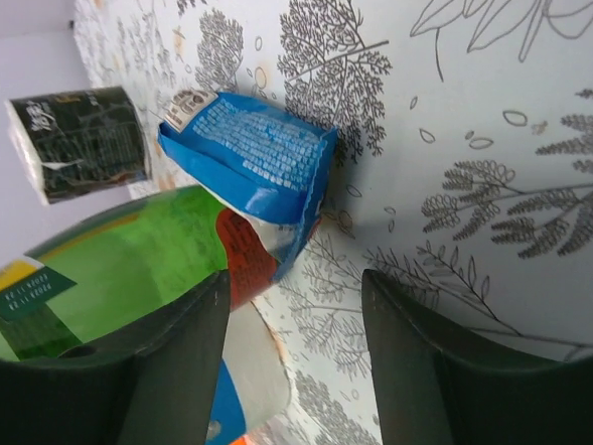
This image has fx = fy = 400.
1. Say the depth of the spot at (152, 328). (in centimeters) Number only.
8.9
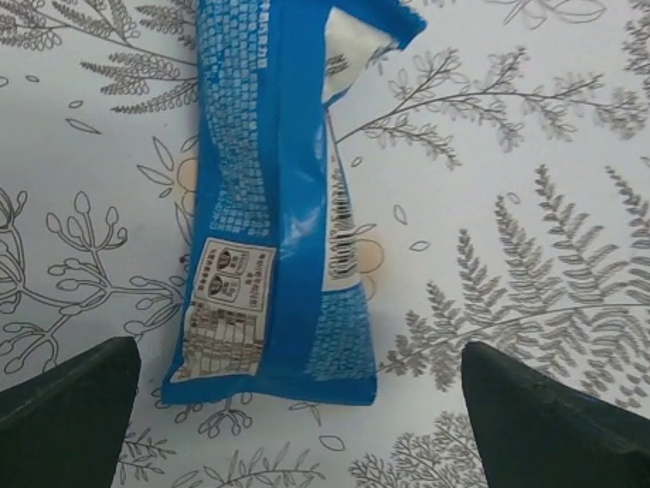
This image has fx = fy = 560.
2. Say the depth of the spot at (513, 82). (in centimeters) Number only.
19.4
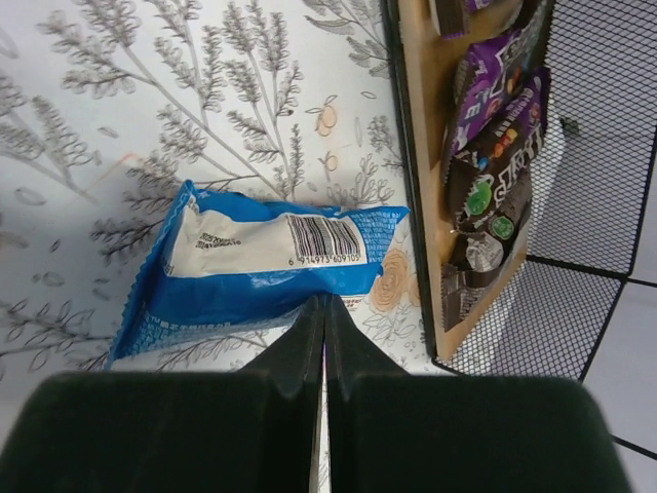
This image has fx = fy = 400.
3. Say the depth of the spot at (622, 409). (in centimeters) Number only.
38.9
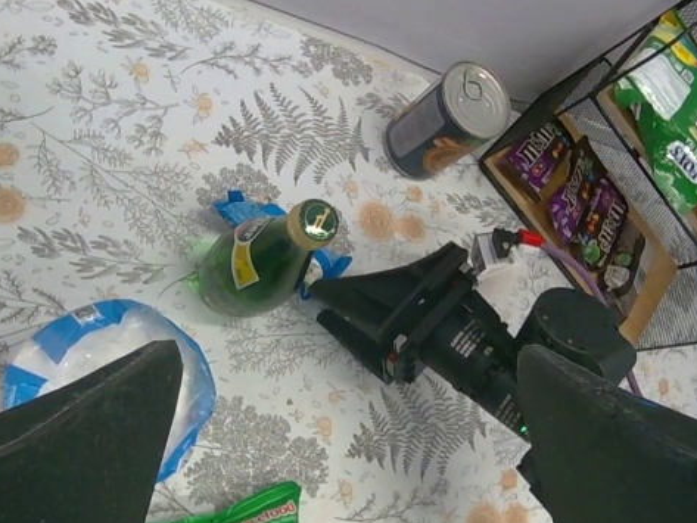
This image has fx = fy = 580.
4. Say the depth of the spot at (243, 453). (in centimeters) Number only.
46.2
